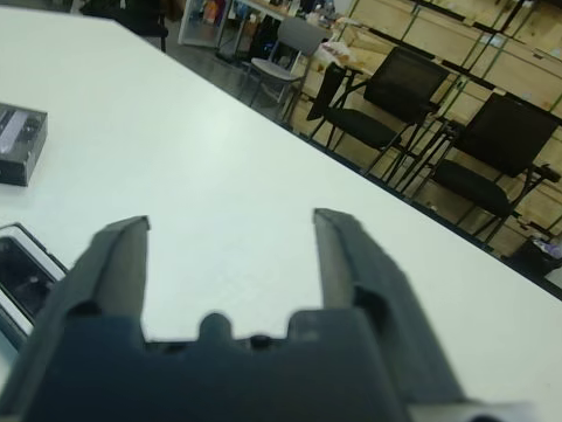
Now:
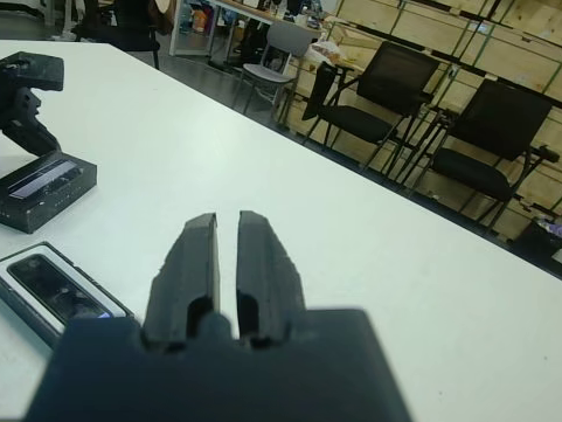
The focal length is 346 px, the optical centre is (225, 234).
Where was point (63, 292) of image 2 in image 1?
[32, 282]
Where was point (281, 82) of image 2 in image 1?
[288, 80]
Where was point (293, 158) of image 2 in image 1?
[297, 155]
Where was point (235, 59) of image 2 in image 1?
[244, 53]
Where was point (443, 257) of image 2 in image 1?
[445, 271]
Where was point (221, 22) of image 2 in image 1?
[232, 15]
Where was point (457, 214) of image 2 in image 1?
[454, 227]
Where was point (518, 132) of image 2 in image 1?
[521, 149]
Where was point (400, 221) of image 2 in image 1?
[403, 230]
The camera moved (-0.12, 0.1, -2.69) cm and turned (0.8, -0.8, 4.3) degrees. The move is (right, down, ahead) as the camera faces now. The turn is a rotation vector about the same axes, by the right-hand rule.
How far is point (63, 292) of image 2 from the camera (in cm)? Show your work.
Same point in image 1: (32, 282)
Lens distortion: small
With the camera's turn undone = (32, 282) rotated by (-0.8, 0.8, -4.3) degrees = (42, 301)
Shift in x = 42 − 63 = -21 px
Pixels from centre = 42 − 225 = -183 px
Depth = (focal length × move right − pixels from centre × move ahead) / shift = (346 × (-0.12) − (-183) × (-2.69)) / (-21) = (-41.52 − 492.27) / (-21) = -533.79 / (-21) = 25.4 cm
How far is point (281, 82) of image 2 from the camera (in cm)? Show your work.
Same point in image 1: (288, 80)
Lens distortion: small
With the camera's turn undone = (288, 80) rotated by (-0.8, 0.8, -4.3) degrees = (281, 81)
Shift in y = 81 − 82 = -1 px, too small to triangulate
Depth by eye ≈ 249.1 cm
